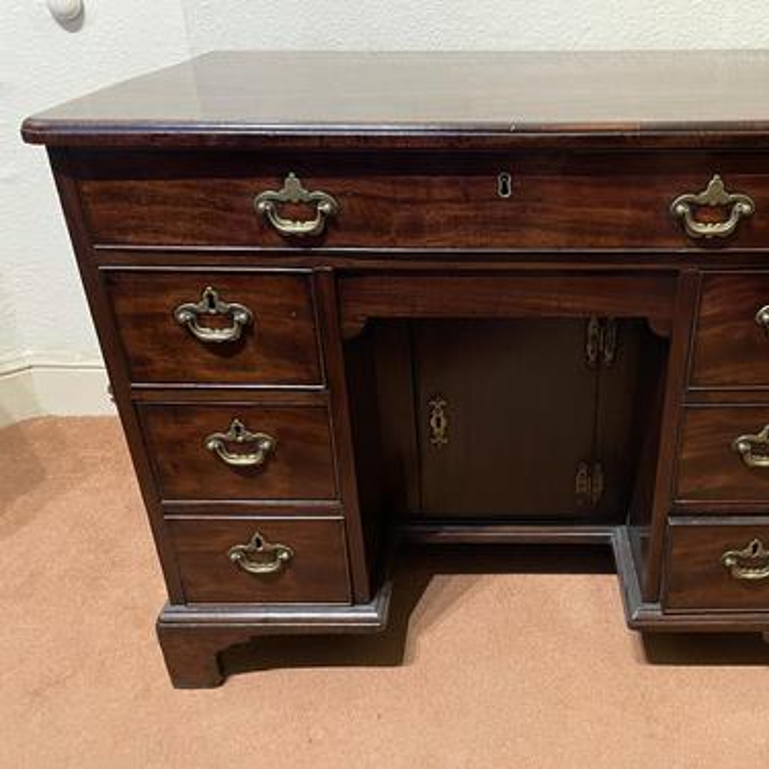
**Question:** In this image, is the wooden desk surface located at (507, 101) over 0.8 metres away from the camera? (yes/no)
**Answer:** Yes.

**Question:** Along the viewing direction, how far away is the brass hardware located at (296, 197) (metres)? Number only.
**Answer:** 1.130

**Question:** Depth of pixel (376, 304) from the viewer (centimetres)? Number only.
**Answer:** 120.0

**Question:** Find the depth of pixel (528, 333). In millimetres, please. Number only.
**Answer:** 1412

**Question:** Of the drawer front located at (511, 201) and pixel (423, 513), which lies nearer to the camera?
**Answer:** drawer front located at (511, 201)

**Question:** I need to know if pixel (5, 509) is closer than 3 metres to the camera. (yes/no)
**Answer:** Yes.

